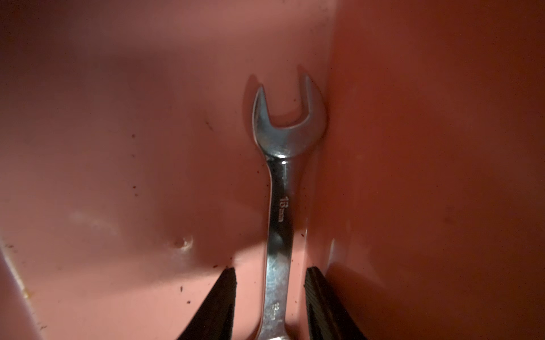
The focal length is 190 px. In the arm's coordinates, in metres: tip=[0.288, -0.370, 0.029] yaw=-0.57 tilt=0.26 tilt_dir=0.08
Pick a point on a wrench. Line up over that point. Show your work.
Wrench: at (278, 212)
Spot straight below the gripper: (267, 263)
Error right in the image: about 0.006 m
Error up in the image: about 0.028 m
Image right, in the arm's axes = (cos(yaw), sin(yaw)) = (cos(-0.57), sin(-0.57)) = (0.842, -0.540)
Image up, in the arm's axes = (-sin(yaw), cos(yaw)) = (0.540, 0.842)
Move = error right * image right + error up * image up = 0.006 * (0.842, -0.540) + 0.028 * (0.540, 0.842) = (0.020, 0.020) m
Target = tip + move = (0.288, -0.370) + (0.020, 0.020) = (0.308, -0.350) m
Length of the move = sqrt(0.020^2 + 0.020^2) = 0.028 m
Lined up to begin with (within 0.02 m)? 0.028 >= 0.02, so no
